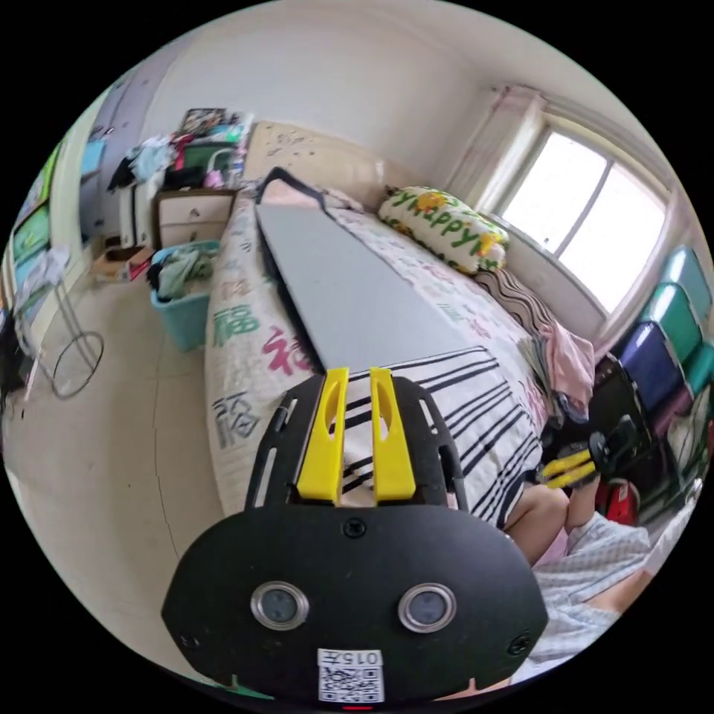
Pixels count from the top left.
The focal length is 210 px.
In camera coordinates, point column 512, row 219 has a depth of 145.9 centimetres.
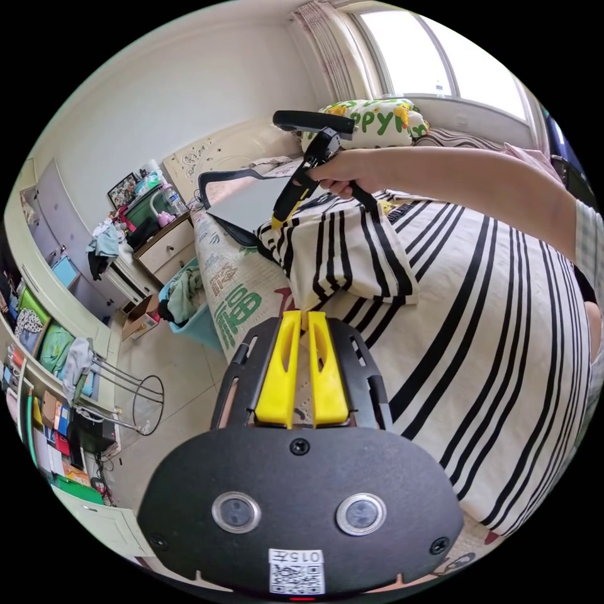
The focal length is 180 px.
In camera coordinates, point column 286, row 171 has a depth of 102.1 centimetres.
